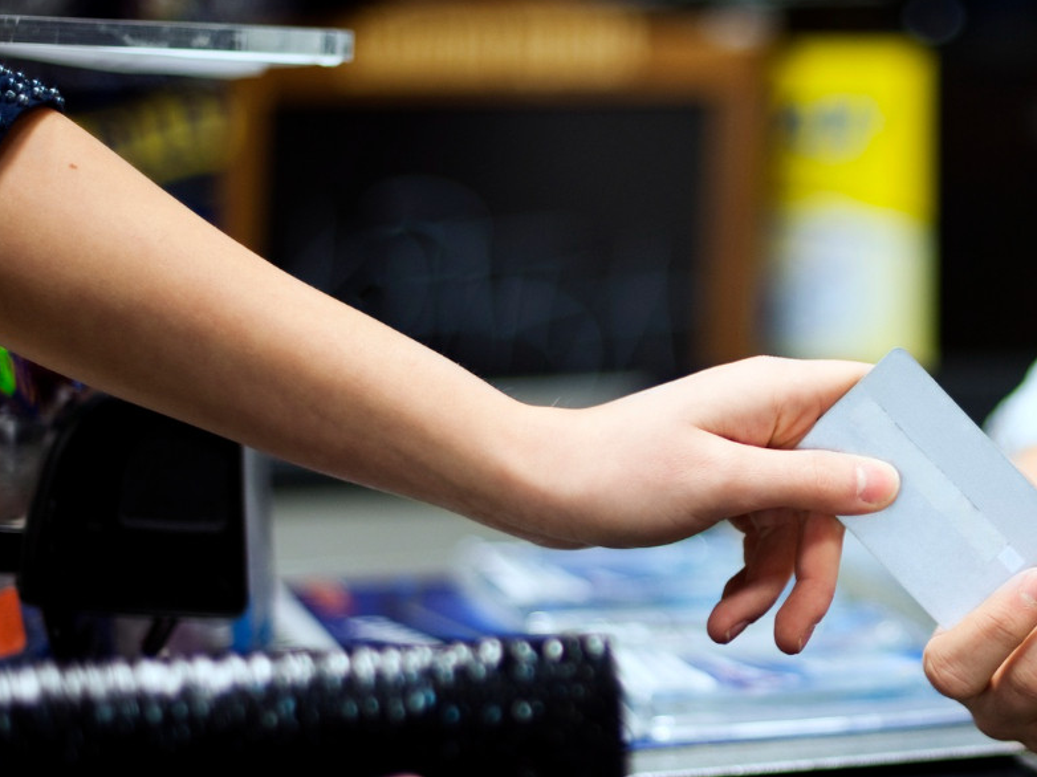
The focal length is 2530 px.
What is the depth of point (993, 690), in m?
0.851
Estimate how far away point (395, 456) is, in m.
0.800
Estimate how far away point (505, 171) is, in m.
2.236
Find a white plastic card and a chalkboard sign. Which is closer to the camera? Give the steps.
White plastic card: at (939, 491), depth ≈ 81.8 cm
Chalkboard sign: at (521, 183), depth ≈ 224.2 cm
Depths: 81.8 < 224.2
Closer to the camera: white plastic card
